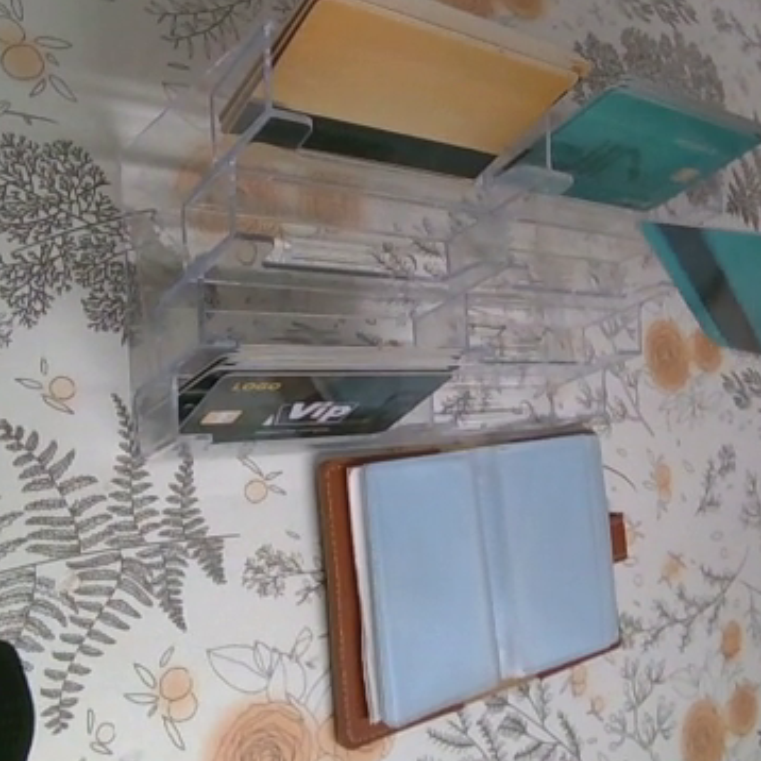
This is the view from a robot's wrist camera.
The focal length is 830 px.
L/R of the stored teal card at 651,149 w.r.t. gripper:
Right
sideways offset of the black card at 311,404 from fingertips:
Left by 4cm
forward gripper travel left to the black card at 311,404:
17cm
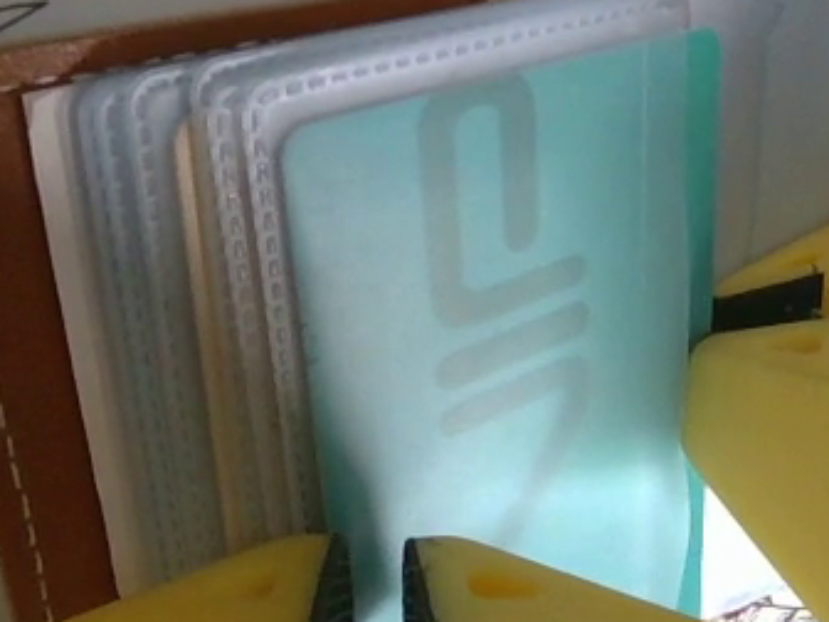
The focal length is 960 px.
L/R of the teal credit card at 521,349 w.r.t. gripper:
Right
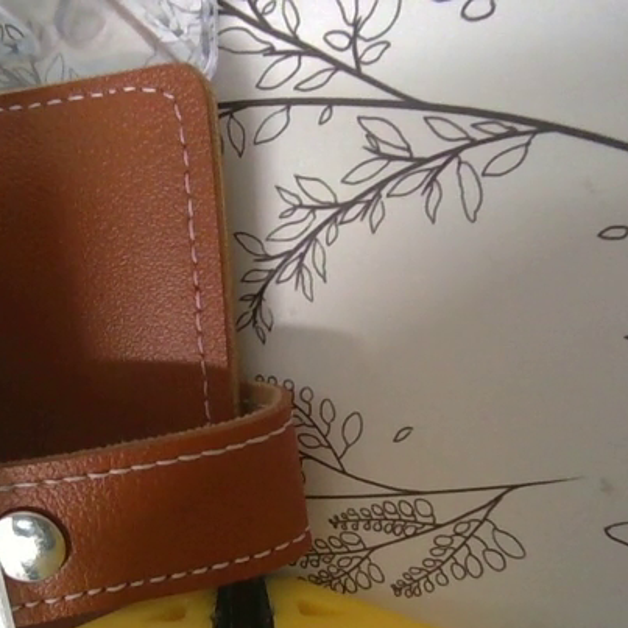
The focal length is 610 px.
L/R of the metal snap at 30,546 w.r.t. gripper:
Left
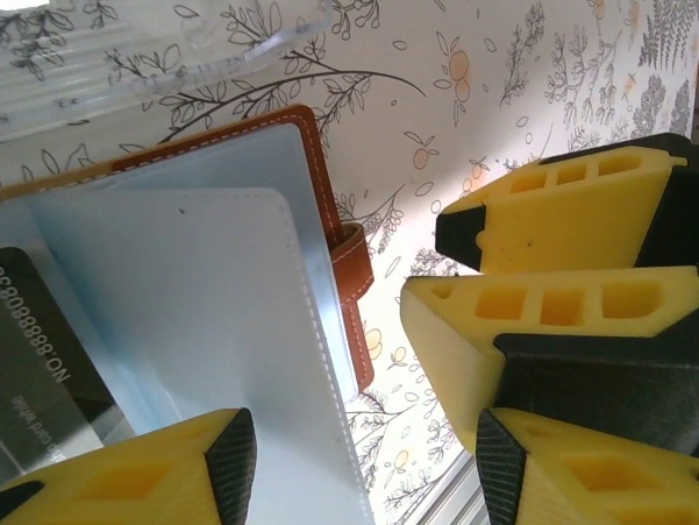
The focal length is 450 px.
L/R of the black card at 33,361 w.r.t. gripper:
Left
